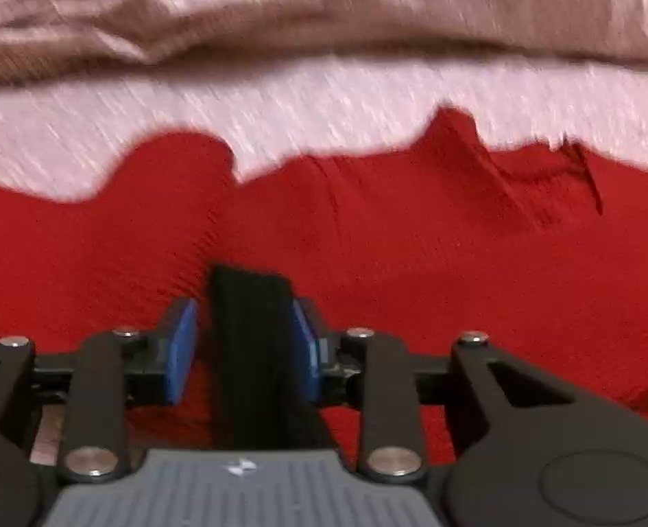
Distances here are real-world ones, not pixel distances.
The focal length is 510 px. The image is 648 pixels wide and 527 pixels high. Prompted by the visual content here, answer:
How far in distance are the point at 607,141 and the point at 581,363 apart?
281 millimetres

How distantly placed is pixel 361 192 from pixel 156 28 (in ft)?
0.748

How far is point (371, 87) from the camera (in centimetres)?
42.2

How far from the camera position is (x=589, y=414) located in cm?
7.3

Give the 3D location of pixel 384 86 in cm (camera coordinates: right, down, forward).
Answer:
(5.5, -15.0, 42.4)

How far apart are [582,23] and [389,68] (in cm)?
26.8

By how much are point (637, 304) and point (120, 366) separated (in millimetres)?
285

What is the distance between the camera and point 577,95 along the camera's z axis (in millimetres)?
474

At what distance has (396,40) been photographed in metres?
0.474

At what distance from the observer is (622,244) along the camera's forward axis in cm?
30.5

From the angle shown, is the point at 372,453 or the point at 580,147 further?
the point at 580,147

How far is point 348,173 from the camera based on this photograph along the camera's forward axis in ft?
1.023

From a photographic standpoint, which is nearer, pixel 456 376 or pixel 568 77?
pixel 456 376

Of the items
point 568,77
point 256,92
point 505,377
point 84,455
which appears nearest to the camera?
point 84,455

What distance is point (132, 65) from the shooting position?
1.323 ft

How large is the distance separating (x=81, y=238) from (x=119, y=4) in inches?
9.54

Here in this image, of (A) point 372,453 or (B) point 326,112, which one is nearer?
(A) point 372,453

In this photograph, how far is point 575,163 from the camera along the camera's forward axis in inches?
14.52

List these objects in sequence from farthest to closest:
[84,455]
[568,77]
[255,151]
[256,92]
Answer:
[568,77]
[256,92]
[255,151]
[84,455]

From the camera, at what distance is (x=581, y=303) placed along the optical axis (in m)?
0.262

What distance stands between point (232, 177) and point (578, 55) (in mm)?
531

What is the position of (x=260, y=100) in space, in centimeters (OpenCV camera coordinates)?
(-4.9, -12.8, 38.8)

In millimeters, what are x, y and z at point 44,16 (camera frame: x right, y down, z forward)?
(-221, -196, 333)
